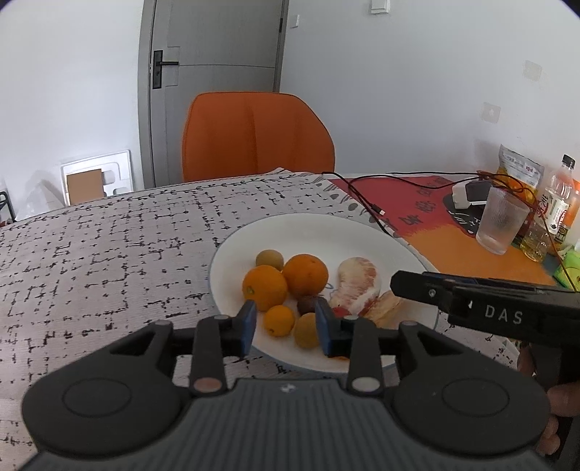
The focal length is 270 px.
What's the camera's distance to pixel column 435, row 137?
75.6 centimetres

How far is pixel column 374, row 290 from me, looking through this camera?
23.9 centimetres

Work out how far pixel column 216, row 64 is from the camera's viewpoint.
131.8 centimetres

need distance pixel column 374, row 290 to pixel column 61, row 317
30.2 centimetres

Tell me the distance from the viewpoint to pixel column 453, row 213.
50.0 centimetres

Camera-to-pixel column 463, row 200 range?
50.6 centimetres

Depth reading at pixel column 61, row 317?
18.0 centimetres

What is the depth value of pixel column 414, row 149?
85.2 centimetres

